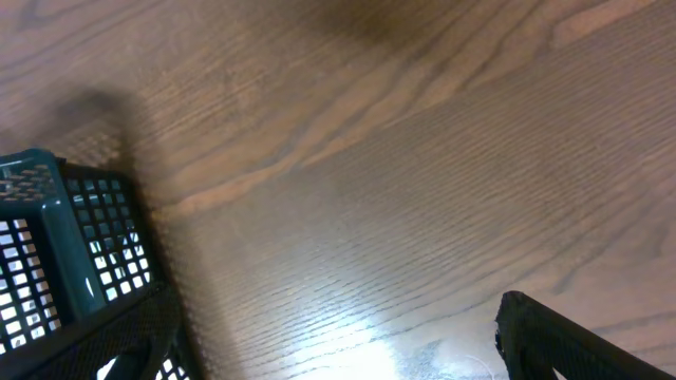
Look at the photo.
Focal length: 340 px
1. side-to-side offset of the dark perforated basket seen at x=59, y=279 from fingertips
Just about 259 mm to the left.
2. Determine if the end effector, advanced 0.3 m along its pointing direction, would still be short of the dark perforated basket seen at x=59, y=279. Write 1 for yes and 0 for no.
0
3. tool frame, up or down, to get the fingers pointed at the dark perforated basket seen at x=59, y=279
The gripper should go down.
